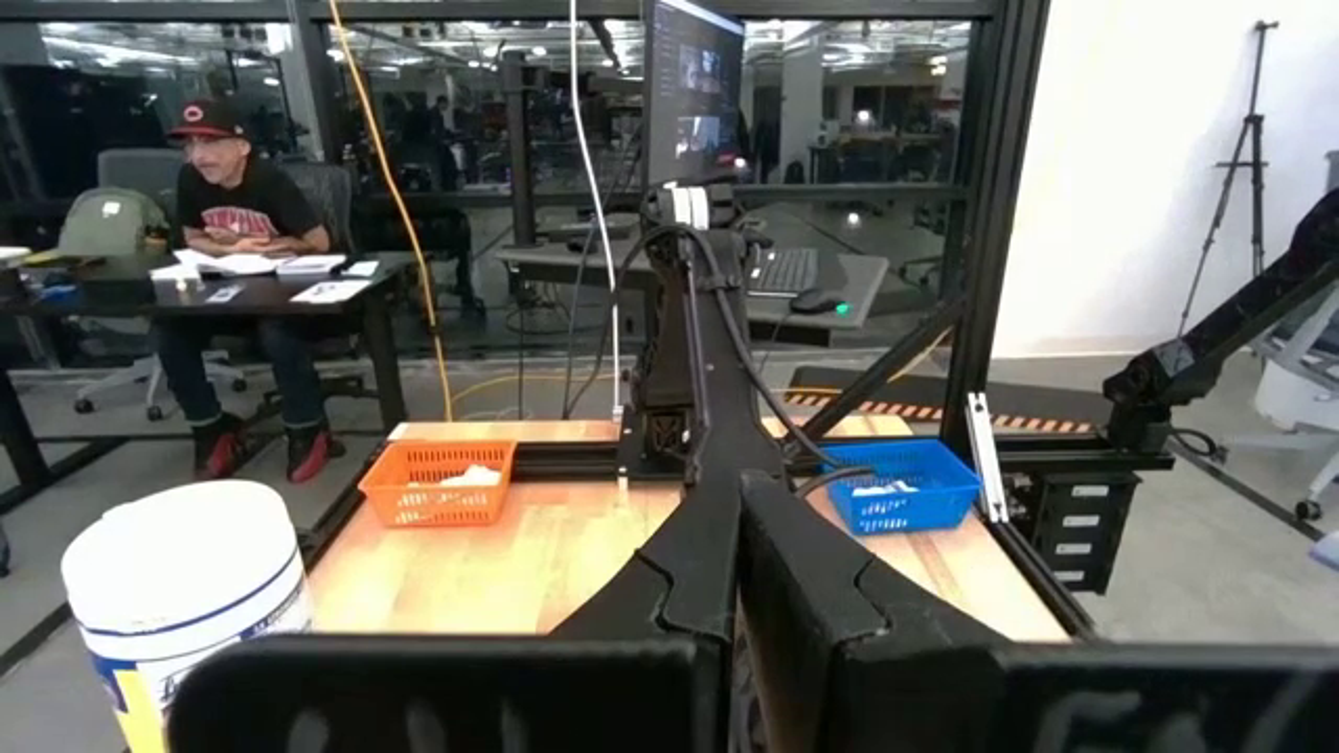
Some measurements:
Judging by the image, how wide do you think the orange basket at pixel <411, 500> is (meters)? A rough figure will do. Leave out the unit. 0.16
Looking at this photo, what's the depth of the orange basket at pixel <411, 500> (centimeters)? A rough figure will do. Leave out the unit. 75
